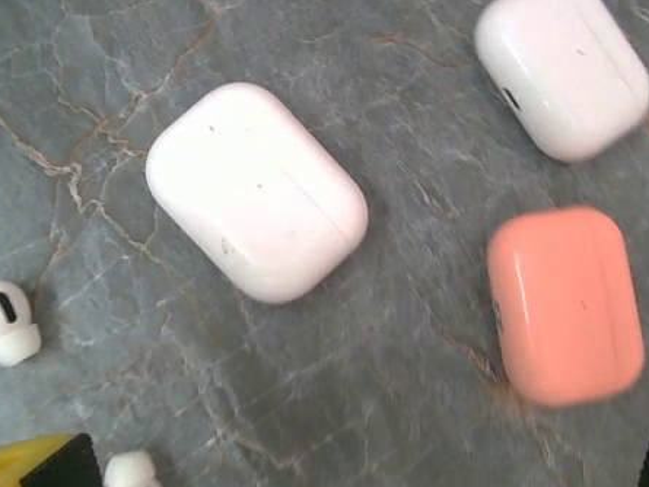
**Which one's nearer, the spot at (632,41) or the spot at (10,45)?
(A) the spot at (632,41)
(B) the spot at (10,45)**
B

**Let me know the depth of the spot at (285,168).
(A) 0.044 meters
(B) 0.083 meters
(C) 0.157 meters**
C

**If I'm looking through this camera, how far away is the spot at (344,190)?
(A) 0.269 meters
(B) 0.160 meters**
B

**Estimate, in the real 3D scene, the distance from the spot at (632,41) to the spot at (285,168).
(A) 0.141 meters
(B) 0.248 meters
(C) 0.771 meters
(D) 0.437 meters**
A

